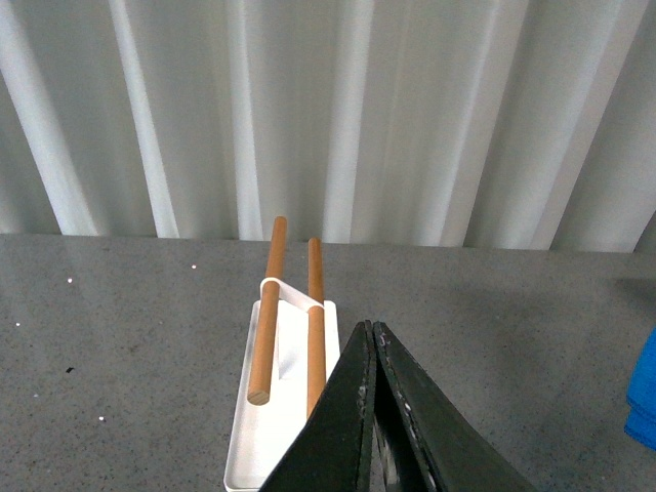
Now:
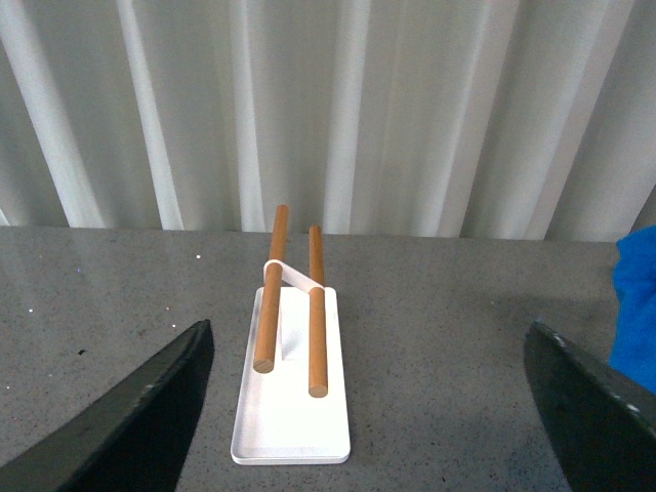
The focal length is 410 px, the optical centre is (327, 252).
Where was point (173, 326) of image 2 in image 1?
[166, 342]
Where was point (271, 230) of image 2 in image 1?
[269, 239]
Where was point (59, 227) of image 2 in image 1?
[51, 234]
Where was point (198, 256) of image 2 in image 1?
[193, 266]
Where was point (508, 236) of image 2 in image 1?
[513, 245]
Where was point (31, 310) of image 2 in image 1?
[18, 323]
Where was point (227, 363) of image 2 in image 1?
[221, 382]
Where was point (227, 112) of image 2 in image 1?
[224, 117]
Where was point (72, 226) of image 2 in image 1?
[64, 233]
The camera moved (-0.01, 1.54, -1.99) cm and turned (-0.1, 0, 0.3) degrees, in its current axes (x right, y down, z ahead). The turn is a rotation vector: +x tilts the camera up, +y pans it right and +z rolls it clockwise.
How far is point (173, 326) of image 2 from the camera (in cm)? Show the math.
Same point in image 1: (166, 342)
Lens distortion: small
Without the rotation = (166, 342) rotated by (0.1, 0, -0.3) degrees = (167, 342)
Disparity in y = 342 - 326 = 16 px
Pixels from centre = 342 - 252 = 90 px
Depth = (focal length · move down - pixels from centre · move ahead) / disparity = (410 · 1.54 - 90 · (-1.99)) / 16 = (631.4 - (-179.1)) / 16 = 810.5 / 16 = 50.7 cm
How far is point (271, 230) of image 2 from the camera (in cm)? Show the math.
Same point in image 1: (269, 239)
Lens distortion: small
Without the rotation = (269, 239) rotated by (0.1, 0, -0.3) degrees = (269, 239)
Disparity in y = 239 - 230 = 9 px, too small to triangulate
Depth ≈ 73.0 cm
